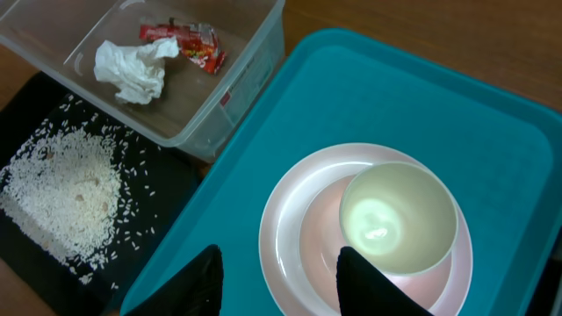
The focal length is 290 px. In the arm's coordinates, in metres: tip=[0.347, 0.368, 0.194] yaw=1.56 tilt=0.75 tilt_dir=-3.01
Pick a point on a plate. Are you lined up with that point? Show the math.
Plate: pixel (297, 275)
Going straight down, the gripper lands at: (304, 253)
Error right in the picture ~ -0.008 m
Error up in the picture ~ -0.020 m
Picture right, in the arm's axes = (cos(yaw), sin(yaw)) = (cos(1.56), sin(1.56)) = (0.011, 1.000)
Picture up, in the arm's axes = (-sin(yaw), cos(yaw)) = (-1.000, 0.011)
Move = error right * picture right + error up * picture up = -0.008 * (0.011, 1.000) + (-0.020) * (-1.000, 0.011) = (0.020, -0.008) m
Goal = tip + move = (0.347, 0.368) + (0.020, -0.008) = (0.367, 0.360) m
Distance to move = sqrt(0.020**2 + (-0.008)**2) = 0.022 m
Lined up (within 0.02 m)? 0.022 >= 0.02, so no
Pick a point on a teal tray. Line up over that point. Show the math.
Teal tray: pixel (354, 92)
Going straight down, the gripper lands at: (304, 253)
Error right in the picture ~ 0.060 m
Error up in the picture ~ 0.177 m
Picture right, in the arm's axes = (cos(yaw), sin(yaw)) = (cos(1.56), sin(1.56)) = (0.011, 1.000)
Picture up, in the arm's axes = (-sin(yaw), cos(yaw)) = (-1.000, 0.011)
Move = error right * picture right + error up * picture up = 0.060 * (0.011, 1.000) + 0.177 * (-1.000, 0.011) = (-0.176, 0.062) m
Goal = tip + move = (0.347, 0.368) + (-0.176, 0.062) = (0.171, 0.430) m
Distance to move = sqrt((-0.176)**2 + 0.062**2) = 0.187 m
Lined up before the move (within 0.02 m)? 0.187 >= 0.02, so no
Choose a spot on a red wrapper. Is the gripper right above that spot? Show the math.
Red wrapper: pixel (196, 34)
Going straight down, the gripper lands at: (304, 253)
Error right in the picture ~ -0.126 m
Error up in the picture ~ 0.253 m
Picture right, in the arm's axes = (cos(yaw), sin(yaw)) = (cos(1.56), sin(1.56)) = (0.011, 1.000)
Picture up, in the arm's axes = (-sin(yaw), cos(yaw)) = (-1.000, 0.011)
Move = error right * picture right + error up * picture up = -0.126 * (0.011, 1.000) + 0.253 * (-1.000, 0.011) = (-0.254, -0.123) m
Goal = tip + move = (0.347, 0.368) + (-0.254, -0.123) = (0.093, 0.245) m
Distance to move = sqrt((-0.254)**2 + (-0.123)**2) = 0.282 m
Lined up (within 0.02 m)? 0.282 >= 0.02, so no
